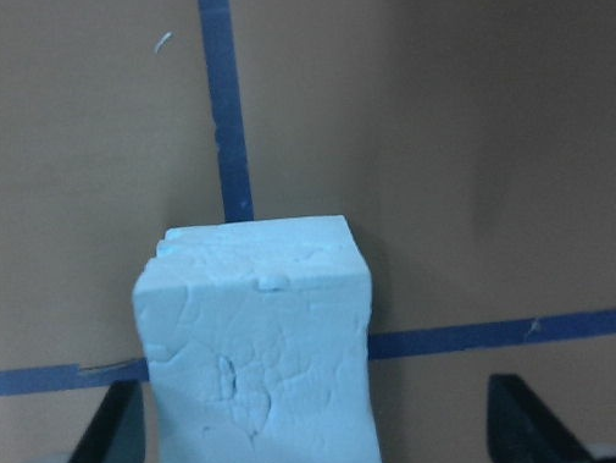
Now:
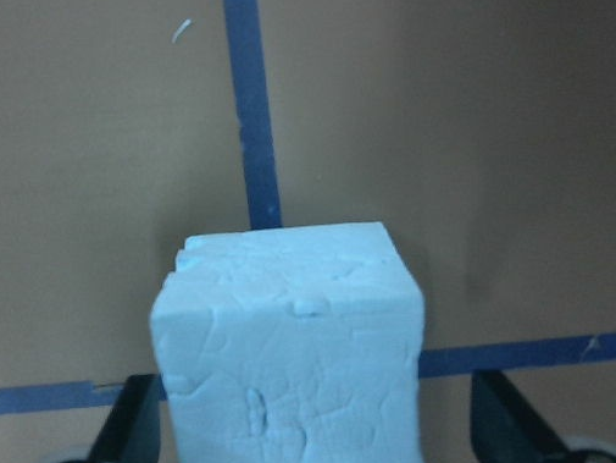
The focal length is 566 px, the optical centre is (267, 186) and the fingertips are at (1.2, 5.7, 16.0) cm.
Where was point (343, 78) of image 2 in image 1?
[308, 86]
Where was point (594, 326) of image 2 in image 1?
[536, 310]
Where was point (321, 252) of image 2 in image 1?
[286, 240]
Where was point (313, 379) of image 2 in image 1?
[276, 347]
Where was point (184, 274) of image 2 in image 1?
[164, 259]
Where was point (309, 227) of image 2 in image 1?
[278, 220]
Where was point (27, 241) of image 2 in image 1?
[20, 233]
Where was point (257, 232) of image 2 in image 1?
[231, 225]
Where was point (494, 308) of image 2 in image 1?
[445, 294]
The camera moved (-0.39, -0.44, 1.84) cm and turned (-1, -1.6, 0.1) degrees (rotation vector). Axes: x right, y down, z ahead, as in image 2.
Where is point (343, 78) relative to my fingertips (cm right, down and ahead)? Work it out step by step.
Match in image 1: (308, 86)
Lens distortion: small
With the camera's turn undone = (308, 86) rotated by (1, 1.6, -0.1) degrees = (324, 75)
Parallax in x = 324 - 343 = -19 px
Pixels from centre = 324 - 267 = 57 px
Depth = (focal length · move right - pixels from centre · move ahead) / parallax = (566 · (-0.39) - 57 · 1.84) / (-19) = (-220.74 - 104.88) / (-19) = -325.62 / (-19) = 17.1 cm
Right of the camera = (x - centre x) · depth / focal length = (343 - 267) · 17.1 / 566 = 2.3 cm
Down from the camera = (y - centre y) · depth / focal length = (78 - 186) · 17.1 / 566 = -3.3 cm
Offset = (right, down, depth) - fingertips = (2.3, -3.3, 17.1) - (1.2, 5.7, 16.0) = (1.1, -9.0, 1.1) cm
Would closing now pinch that exact spot? no
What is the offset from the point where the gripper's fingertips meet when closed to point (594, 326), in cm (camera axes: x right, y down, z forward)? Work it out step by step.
Match in image 1: (536, 310)
Lens distortion: small
With the camera's turn undone = (536, 310) rotated by (1, 1.6, -0.1) degrees = (555, 301)
Parallax in x = 555 - 594 = -39 px
Pixels from centre = 555 - 267 = 288 px
Depth = (focal length · move right - pixels from centre · move ahead) / parallax = (566 · (-0.39) - 288 · 1.84) / (-39) = (-220.74 - 529.92) / (-39) = -750.66 / (-39) = 19.2 cm
Right of the camera = (x - centre x) · depth / focal length = (594 - 267) · 19.2 / 566 = 11.1 cm
Down from the camera = (y - centre y) · depth / focal length = (326 - 186) · 19.2 / 566 = 4.7 cm
Offset = (right, down, depth) - fingertips = (11.1, 4.7, 19.2) - (1.2, 5.7, 16.0) = (9.9, -1.0, 3.2) cm
Would closing now pinch that exact spot? no
